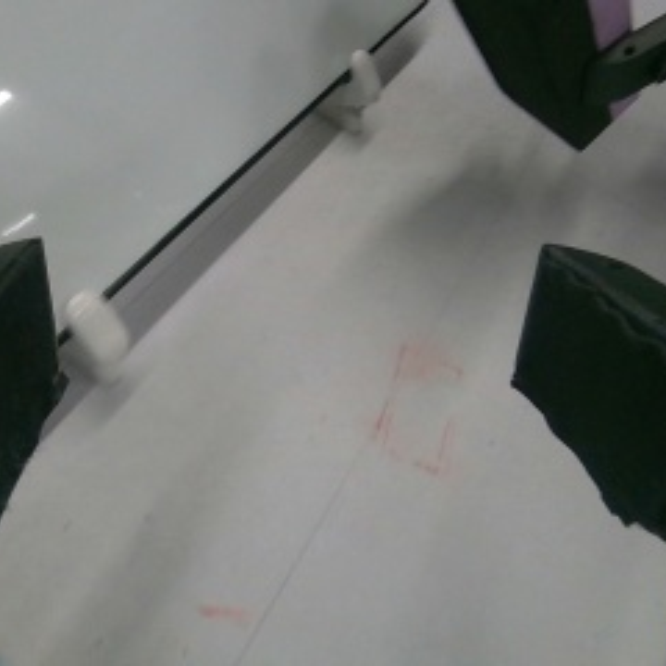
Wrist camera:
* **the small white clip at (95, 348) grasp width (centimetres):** 1.6
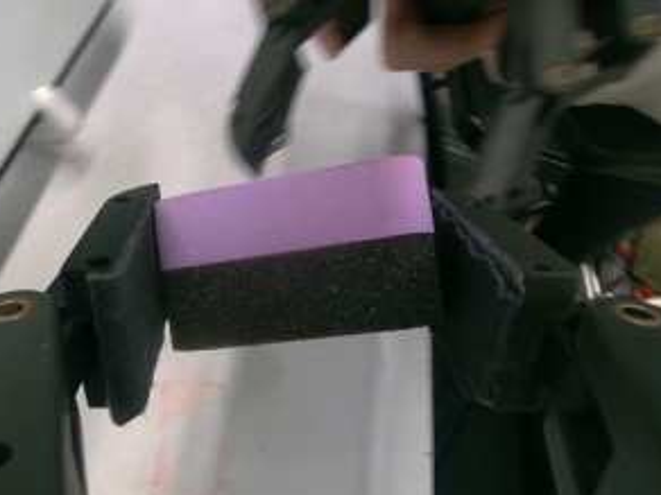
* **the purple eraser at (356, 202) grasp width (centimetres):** 1.5
